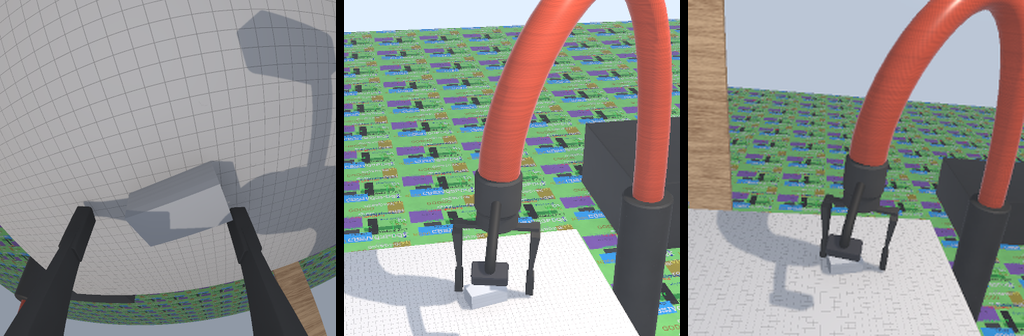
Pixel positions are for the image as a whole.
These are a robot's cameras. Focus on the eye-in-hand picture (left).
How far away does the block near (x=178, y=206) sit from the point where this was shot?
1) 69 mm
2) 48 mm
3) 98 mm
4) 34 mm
3) 98 mm
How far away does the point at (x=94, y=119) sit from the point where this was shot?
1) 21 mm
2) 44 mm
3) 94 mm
3) 94 mm
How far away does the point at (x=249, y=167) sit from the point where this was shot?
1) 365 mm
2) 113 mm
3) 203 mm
2) 113 mm
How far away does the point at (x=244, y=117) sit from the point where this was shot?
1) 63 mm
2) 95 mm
2) 95 mm
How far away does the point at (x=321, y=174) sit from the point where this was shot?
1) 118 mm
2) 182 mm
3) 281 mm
1) 118 mm
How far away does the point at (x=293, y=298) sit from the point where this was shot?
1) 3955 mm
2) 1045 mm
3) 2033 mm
2) 1045 mm
